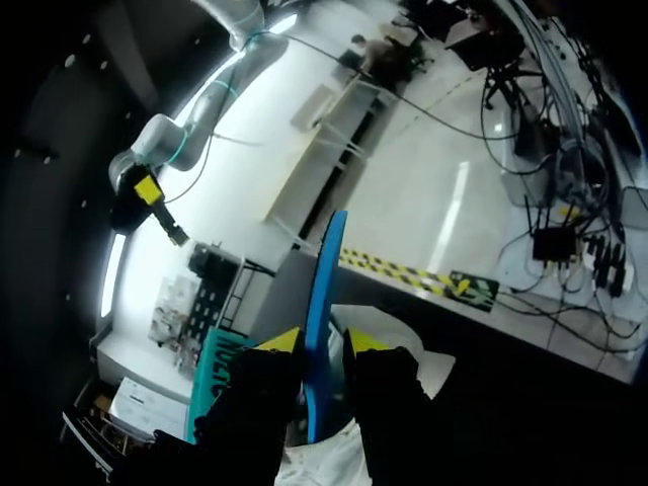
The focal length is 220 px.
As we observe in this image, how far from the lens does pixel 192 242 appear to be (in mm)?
2496

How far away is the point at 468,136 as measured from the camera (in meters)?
1.184

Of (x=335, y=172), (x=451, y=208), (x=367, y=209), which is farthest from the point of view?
(x=335, y=172)

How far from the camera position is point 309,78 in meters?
2.751

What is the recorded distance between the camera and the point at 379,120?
290.0 cm

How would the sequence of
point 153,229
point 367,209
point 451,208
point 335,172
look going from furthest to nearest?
1. point 335,172
2. point 153,229
3. point 367,209
4. point 451,208

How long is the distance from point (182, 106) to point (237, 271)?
2327mm

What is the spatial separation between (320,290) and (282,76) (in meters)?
3.833

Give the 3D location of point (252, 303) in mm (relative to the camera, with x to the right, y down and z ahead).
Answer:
(-1038, 785, 2876)

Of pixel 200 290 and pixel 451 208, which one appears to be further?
pixel 200 290

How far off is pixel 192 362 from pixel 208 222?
2150mm

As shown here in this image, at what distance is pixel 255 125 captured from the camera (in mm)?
2601

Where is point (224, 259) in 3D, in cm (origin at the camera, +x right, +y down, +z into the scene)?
(-119.2, 13.3, 233.4)

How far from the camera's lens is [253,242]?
2.791 meters

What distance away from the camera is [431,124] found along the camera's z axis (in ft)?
5.478

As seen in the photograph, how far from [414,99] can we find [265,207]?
8.288ft

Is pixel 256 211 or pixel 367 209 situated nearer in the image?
pixel 367 209

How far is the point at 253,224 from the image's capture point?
9.077 ft

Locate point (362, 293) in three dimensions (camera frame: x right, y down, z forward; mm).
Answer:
(58, 68, 317)

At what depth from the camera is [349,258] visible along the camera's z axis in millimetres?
1884

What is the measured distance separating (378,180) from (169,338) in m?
3.643

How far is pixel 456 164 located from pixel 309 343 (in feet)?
5.229

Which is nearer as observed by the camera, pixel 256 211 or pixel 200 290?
pixel 200 290
